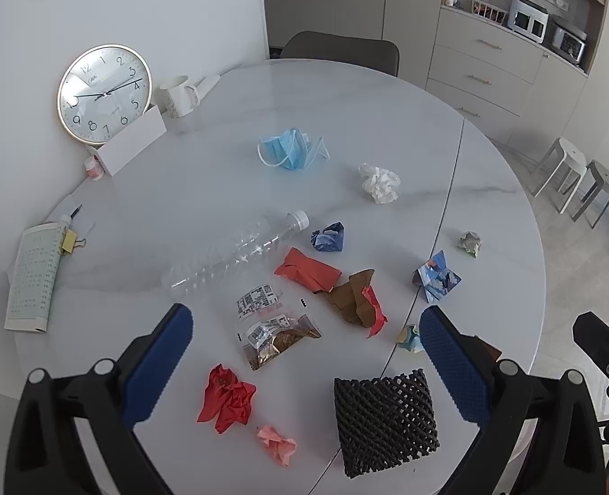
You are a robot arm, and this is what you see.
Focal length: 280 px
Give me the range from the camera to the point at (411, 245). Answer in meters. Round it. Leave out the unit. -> 0.42
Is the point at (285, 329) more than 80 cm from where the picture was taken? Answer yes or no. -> No.
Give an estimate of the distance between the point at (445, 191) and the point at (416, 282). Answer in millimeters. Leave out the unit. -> 218
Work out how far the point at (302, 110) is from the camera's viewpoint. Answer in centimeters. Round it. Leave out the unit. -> 63
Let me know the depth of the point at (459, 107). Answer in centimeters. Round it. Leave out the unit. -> 169
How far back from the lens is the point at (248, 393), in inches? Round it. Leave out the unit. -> 12
